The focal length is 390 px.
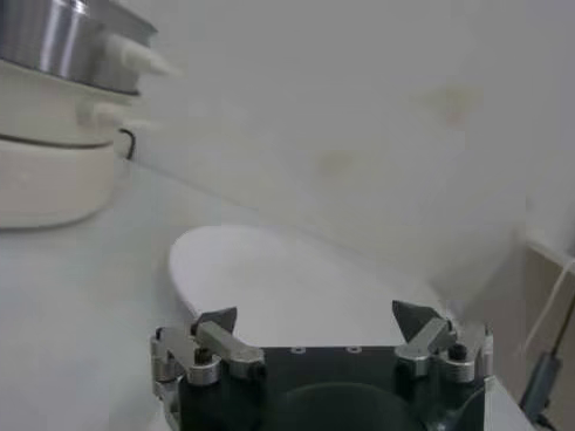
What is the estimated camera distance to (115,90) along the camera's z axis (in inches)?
14.69

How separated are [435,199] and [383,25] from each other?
1.036 ft

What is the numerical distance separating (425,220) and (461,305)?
0.602 ft

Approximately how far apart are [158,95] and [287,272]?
420 mm

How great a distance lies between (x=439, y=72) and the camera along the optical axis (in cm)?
65.7

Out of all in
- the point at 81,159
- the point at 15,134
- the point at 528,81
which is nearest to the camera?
the point at 15,134

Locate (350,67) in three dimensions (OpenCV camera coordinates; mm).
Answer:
(110, -256, 669)

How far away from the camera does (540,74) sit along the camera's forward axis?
25.38 inches

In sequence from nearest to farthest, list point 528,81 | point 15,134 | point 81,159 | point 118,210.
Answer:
point 15,134 < point 81,159 < point 118,210 < point 528,81

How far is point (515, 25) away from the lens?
24.86 inches

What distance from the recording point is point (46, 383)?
22.9 centimetres

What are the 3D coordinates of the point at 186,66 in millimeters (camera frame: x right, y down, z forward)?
(-177, -263, 692)

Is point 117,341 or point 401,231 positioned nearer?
point 117,341

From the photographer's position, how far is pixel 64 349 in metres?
0.26

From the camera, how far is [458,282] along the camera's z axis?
731mm

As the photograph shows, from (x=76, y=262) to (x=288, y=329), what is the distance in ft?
0.68

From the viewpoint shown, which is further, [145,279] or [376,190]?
[376,190]

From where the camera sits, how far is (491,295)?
0.73 meters

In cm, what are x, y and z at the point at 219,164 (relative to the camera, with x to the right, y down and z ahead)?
(-12.5, -9.4, 72.4)

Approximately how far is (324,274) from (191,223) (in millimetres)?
203

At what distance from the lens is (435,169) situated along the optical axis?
2.271ft

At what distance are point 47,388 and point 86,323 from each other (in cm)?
6.5

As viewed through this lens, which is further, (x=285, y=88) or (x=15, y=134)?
(x=285, y=88)
